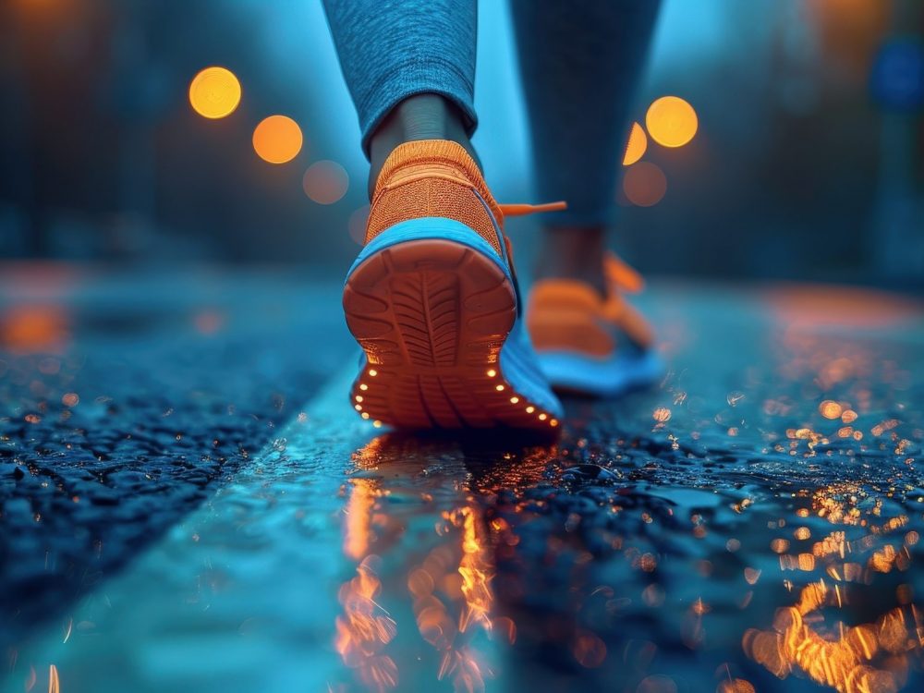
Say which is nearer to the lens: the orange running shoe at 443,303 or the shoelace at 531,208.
The orange running shoe
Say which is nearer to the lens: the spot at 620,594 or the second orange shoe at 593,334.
The spot at 620,594
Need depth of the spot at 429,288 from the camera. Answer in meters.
Approximately 0.776 m
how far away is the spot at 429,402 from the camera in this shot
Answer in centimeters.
Approximately 87.3 cm
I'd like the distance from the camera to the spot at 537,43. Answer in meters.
Approximately 1.101 m
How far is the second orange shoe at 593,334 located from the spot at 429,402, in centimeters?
Approximately 34.0 cm
